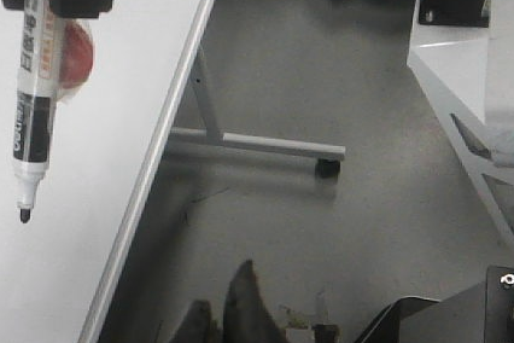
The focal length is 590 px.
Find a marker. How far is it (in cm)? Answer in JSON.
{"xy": [38, 73], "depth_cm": 21.6}
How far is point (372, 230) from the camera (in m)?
1.338
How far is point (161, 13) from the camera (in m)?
0.606
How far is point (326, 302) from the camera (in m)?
1.270
